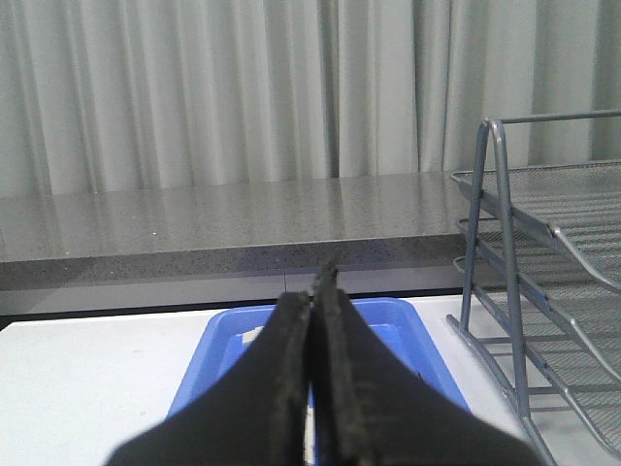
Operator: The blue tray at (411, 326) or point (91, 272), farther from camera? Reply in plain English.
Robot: Farther: point (91, 272)
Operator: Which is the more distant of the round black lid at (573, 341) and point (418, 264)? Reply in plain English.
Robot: The camera can't see the round black lid from here.
